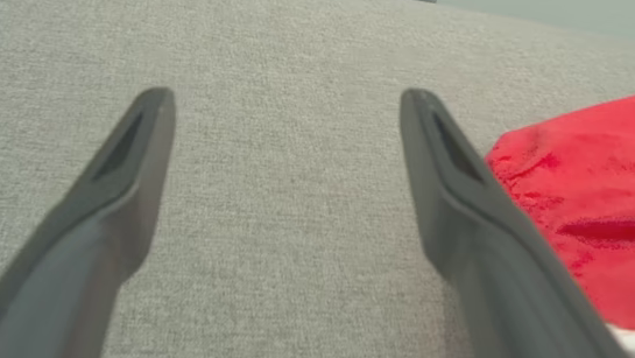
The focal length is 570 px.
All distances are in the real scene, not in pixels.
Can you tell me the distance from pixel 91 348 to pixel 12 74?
221 millimetres

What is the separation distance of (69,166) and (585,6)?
2.720 ft

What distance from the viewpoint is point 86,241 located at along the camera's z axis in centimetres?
7.3

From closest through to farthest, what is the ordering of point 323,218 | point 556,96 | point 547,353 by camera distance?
1. point 547,353
2. point 323,218
3. point 556,96

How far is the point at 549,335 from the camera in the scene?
0.067 metres

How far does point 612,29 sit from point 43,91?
0.877 m

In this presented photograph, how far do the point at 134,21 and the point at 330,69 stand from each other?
11.5 cm

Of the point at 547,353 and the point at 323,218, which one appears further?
the point at 323,218

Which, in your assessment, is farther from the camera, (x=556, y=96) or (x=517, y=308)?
(x=556, y=96)

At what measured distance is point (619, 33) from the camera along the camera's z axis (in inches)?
34.80

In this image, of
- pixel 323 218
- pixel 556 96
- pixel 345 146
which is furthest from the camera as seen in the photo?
pixel 556 96

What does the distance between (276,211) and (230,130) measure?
49mm

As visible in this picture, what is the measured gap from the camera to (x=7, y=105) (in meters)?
0.237

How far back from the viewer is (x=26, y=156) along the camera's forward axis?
22.2 cm

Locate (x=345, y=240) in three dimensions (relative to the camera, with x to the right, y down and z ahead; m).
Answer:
(0.012, 0.024, 0.240)

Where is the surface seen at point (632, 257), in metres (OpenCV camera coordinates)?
(0.105, 0.025, 0.203)

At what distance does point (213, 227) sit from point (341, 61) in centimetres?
14.7

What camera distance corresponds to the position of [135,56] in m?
0.282

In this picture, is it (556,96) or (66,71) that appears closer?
(66,71)

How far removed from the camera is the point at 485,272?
0.245 ft

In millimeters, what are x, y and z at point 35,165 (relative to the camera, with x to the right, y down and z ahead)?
(-113, -5, 220)

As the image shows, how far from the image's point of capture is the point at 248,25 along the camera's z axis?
33.3cm

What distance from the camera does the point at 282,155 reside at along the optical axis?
0.858ft
